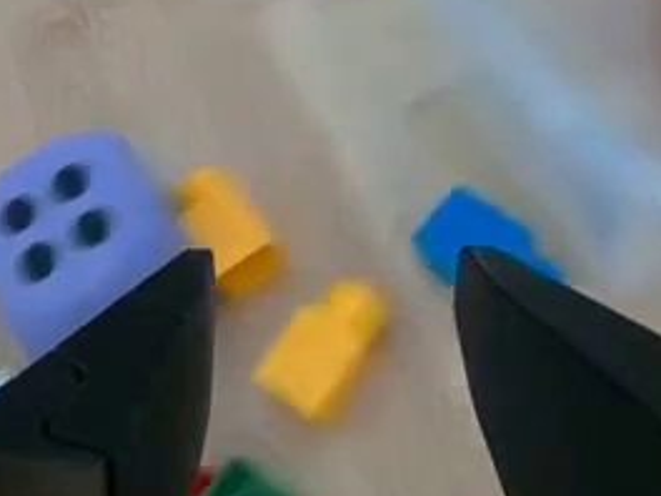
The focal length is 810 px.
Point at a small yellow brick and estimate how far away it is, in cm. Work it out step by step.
Pixel: (226, 224)
Endpoints: (195, 172), (261, 287)
Size in pixels = √((261 − 195)² + (287 − 172)²) = 133 px
Real size ≈ 6.1 cm
Distance from the camera = focal length × real size / size in pixels = 810 × 6.1 / 133 = 37.2 cm
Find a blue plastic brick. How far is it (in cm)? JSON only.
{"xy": [469, 224], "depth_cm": 33.6}
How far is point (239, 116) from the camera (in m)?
0.429
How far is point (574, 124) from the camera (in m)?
0.223
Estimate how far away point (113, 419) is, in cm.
6.1
